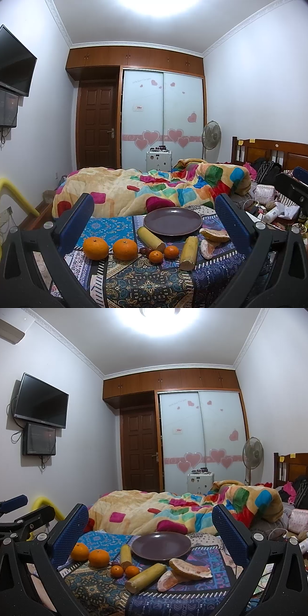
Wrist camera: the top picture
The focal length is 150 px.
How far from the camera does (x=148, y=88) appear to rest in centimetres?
225.6

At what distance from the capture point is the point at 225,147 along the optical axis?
1.992m

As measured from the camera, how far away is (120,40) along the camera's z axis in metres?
1.925

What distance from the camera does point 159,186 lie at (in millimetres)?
954

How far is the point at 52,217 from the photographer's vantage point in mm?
617

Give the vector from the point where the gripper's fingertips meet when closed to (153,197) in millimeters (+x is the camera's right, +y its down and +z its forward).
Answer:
(-2, 186, 580)

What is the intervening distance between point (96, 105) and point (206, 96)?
2140mm

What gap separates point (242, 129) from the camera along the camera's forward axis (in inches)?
64.00

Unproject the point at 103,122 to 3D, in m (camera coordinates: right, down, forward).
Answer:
(-1.005, -0.631, 2.729)

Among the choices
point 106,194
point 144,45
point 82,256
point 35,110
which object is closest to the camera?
point 82,256

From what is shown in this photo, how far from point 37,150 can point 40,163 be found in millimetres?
177

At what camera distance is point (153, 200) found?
0.691 m

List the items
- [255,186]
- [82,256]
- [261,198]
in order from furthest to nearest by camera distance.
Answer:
[255,186]
[261,198]
[82,256]

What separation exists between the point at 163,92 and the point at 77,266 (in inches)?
97.38

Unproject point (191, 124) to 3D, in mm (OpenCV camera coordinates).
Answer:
(659, -514, 2452)

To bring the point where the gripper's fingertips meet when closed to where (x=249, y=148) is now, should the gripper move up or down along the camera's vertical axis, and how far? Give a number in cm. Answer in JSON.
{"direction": "up", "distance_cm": 9.8}

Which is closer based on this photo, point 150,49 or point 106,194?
point 106,194

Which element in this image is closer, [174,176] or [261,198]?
[261,198]

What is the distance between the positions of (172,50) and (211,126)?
1.602 m

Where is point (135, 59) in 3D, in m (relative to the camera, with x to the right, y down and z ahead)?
(-0.316, -1.611, 2.100)

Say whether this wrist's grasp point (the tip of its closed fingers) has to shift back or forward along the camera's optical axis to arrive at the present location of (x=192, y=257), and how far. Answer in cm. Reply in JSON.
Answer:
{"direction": "forward", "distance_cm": 12.1}

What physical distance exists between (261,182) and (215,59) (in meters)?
2.123

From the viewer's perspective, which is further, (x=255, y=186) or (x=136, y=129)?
(x=136, y=129)

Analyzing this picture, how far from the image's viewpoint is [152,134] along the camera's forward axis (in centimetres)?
235.7

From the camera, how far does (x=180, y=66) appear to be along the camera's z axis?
227.6 cm

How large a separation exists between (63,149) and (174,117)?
6.633 feet

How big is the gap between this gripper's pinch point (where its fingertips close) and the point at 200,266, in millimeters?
272
